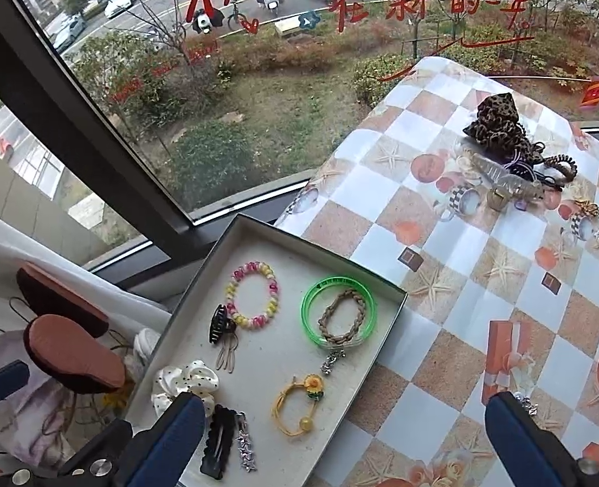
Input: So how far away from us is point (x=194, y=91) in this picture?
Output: 56.8 centimeters
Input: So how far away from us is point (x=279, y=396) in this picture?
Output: 31.0 centimeters
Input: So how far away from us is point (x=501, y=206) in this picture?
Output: 36.1 centimeters
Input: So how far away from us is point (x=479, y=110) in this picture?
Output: 40.2 centimeters
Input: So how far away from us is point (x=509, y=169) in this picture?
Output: 38.1 centimeters
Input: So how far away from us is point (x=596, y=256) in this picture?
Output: 31.1 centimeters
